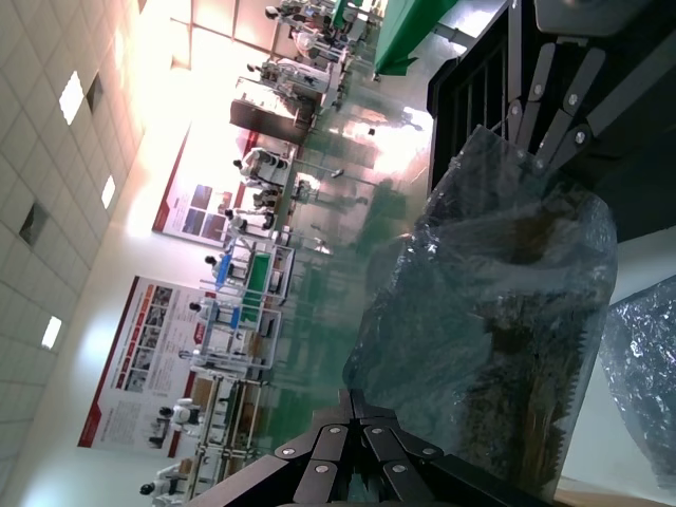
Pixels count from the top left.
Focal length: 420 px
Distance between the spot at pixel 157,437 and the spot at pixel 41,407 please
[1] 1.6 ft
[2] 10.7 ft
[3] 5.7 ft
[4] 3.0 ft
3
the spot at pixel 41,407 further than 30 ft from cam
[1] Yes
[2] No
2
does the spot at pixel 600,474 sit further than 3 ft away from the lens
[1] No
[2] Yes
1
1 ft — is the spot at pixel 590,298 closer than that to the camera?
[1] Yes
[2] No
1
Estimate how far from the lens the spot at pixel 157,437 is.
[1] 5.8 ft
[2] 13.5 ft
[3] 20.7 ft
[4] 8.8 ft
3
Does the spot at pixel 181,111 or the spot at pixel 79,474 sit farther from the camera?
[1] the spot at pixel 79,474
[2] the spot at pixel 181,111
2
